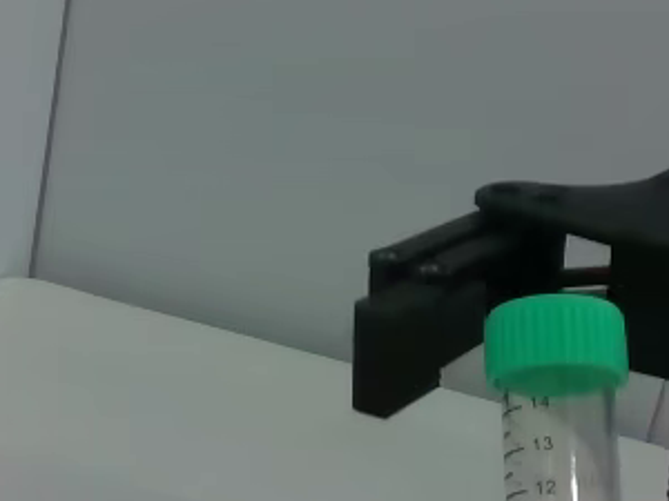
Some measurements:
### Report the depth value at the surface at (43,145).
About 82.2 cm from the camera.

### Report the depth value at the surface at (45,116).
About 81.6 cm from the camera.

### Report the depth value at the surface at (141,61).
About 80.9 cm from the camera.

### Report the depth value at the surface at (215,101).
About 80.7 cm from the camera.

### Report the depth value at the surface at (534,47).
About 76.5 cm from the camera.

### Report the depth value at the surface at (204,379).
About 74.0 cm from the camera.

